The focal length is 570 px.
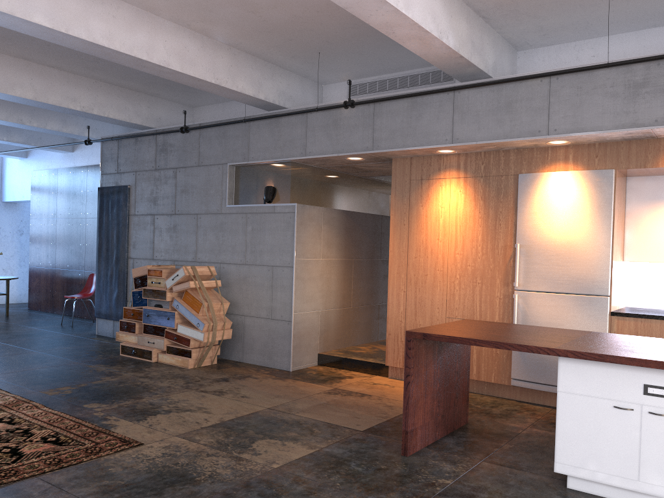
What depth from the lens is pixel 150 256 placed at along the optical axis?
8965 mm

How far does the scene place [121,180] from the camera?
30.9 feet

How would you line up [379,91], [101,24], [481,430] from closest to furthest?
[481,430], [101,24], [379,91]

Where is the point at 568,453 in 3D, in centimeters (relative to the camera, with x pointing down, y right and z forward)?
(128, 141, 383)

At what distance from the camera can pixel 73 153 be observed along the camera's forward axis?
39.9 ft

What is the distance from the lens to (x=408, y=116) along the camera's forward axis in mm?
6379

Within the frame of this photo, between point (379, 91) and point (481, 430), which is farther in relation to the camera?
point (379, 91)

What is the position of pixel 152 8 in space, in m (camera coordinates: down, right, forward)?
(-2.58, -2.08, 5.85)

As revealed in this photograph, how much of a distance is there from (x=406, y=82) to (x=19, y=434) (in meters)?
6.01

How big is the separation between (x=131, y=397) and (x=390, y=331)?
3013mm

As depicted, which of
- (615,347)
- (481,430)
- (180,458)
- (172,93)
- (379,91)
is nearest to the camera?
(615,347)

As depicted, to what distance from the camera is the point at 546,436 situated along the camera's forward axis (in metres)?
5.01

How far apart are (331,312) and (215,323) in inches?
62.9

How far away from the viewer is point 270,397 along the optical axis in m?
6.00

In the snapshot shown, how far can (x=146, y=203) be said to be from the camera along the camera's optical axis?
903 cm

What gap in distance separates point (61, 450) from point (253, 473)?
1497 millimetres

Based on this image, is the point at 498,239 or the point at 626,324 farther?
the point at 498,239

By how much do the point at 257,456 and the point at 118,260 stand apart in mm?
6147

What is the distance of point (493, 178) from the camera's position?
6.33m

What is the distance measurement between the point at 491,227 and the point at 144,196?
5585 mm

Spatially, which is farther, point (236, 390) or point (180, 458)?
point (236, 390)

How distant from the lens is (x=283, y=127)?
7.42m

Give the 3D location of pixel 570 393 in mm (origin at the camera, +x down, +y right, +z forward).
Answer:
(877, 1429, 3824)
